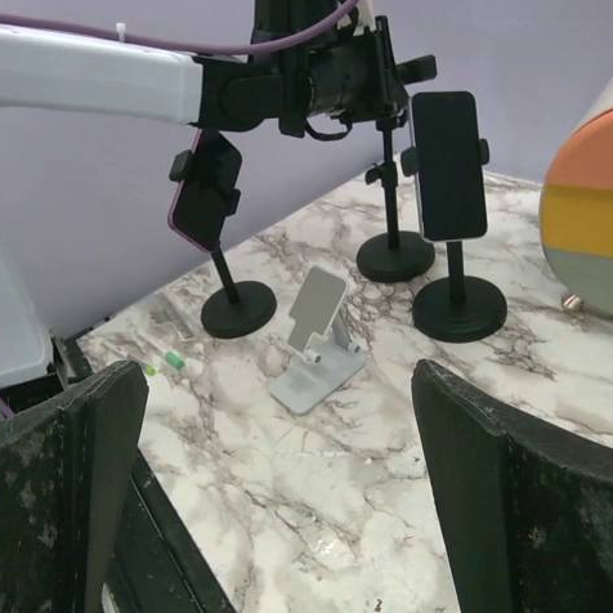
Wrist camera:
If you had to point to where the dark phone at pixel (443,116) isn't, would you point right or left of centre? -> Left
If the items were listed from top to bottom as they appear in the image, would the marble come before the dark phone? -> No
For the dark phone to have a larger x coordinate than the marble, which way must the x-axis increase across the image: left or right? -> Right
